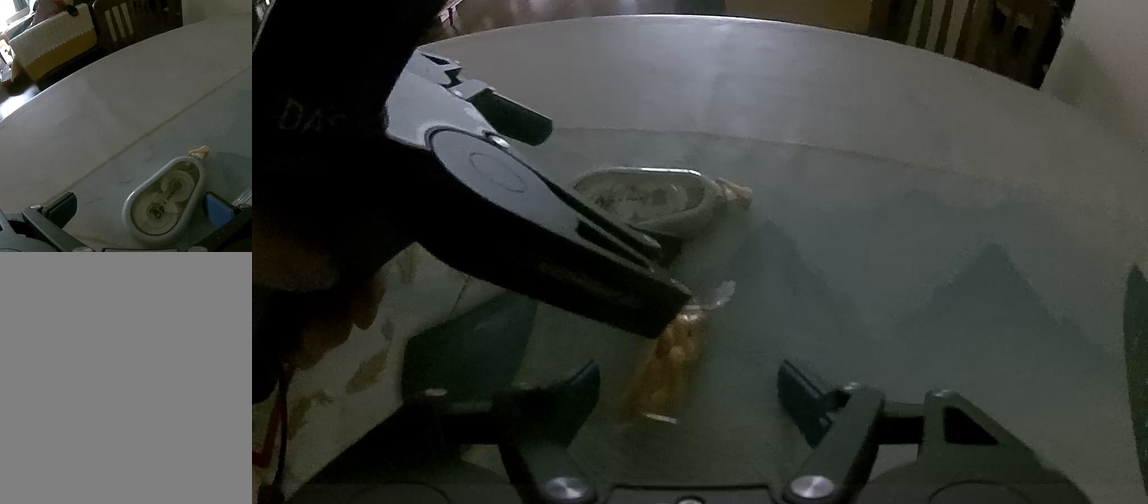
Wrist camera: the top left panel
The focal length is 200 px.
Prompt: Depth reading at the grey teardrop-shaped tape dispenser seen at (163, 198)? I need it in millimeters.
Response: About 141 millimeters

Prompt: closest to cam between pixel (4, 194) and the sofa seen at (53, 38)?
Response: Pixel (4, 194)

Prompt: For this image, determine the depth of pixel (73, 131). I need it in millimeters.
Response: About 228 millimeters

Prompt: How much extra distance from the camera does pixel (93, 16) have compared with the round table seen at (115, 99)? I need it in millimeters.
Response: About 1278 millimeters

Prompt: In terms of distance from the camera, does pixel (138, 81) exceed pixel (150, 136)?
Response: Yes

